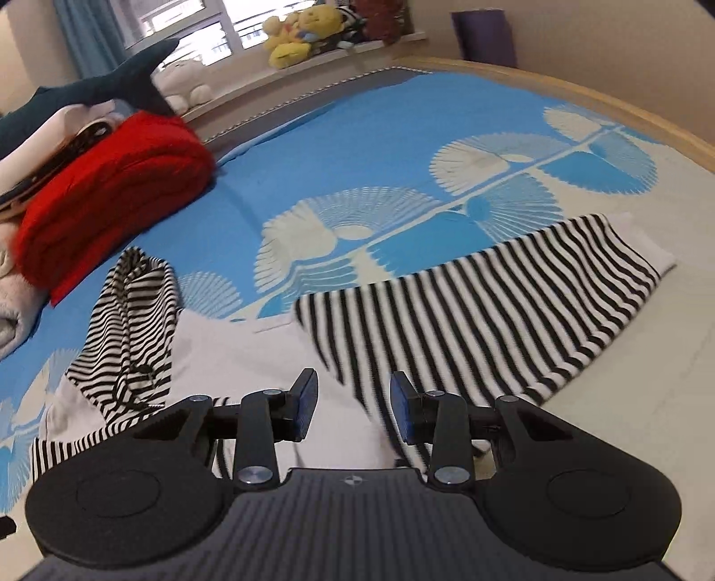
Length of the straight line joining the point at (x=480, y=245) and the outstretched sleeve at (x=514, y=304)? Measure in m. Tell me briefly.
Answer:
It comes to 0.095 meters.
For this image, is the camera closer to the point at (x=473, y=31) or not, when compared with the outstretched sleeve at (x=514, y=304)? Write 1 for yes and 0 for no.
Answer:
0
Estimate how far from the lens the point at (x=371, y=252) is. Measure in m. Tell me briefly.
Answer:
It's 0.396 meters away.
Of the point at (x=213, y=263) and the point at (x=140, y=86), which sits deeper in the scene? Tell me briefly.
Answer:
My answer is the point at (x=140, y=86).
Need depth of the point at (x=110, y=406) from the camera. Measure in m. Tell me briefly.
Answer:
That's 0.330 meters.
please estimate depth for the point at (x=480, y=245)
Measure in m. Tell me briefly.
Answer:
0.356 meters from the camera.
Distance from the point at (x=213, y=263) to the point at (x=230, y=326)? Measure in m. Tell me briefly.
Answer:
About 0.167 meters.
